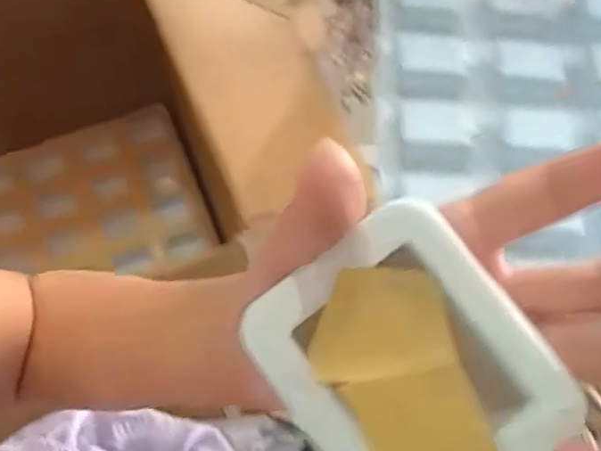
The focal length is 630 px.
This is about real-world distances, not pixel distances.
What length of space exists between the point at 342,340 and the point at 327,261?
0.074 ft

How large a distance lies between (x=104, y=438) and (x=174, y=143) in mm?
592

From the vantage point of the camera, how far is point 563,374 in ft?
0.551

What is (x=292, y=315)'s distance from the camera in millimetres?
176

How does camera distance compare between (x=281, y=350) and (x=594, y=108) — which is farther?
(x=594, y=108)

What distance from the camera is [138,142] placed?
99.3cm

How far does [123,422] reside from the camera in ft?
1.606

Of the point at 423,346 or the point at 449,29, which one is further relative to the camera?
the point at 449,29

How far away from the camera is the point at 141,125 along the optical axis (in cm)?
99.3

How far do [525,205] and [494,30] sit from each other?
15.81 inches

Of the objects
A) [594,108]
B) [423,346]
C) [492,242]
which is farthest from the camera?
[594,108]

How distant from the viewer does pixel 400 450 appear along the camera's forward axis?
0.171 m

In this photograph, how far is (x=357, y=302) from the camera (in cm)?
17.4

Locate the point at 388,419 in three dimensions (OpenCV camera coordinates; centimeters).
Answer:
(2.4, 5.4, 17.2)

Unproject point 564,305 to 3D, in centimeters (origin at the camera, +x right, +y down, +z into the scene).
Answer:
(8.3, 2.5, 19.5)

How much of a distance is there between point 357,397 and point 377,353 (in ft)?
0.045

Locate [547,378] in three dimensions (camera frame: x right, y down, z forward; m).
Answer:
(0.067, 0.042, 0.168)

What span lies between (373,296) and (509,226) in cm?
5.9

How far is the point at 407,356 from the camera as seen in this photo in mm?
170

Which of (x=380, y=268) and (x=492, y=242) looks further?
(x=492, y=242)

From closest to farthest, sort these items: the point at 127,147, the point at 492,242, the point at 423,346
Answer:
1. the point at 423,346
2. the point at 492,242
3. the point at 127,147

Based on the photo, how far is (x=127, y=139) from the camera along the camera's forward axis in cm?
99.3
